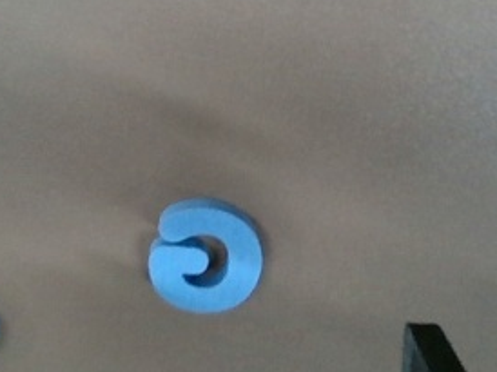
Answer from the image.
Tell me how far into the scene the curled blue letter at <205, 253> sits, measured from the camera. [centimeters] 20.5 centimeters.
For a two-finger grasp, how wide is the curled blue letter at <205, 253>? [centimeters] 3.3 centimeters.
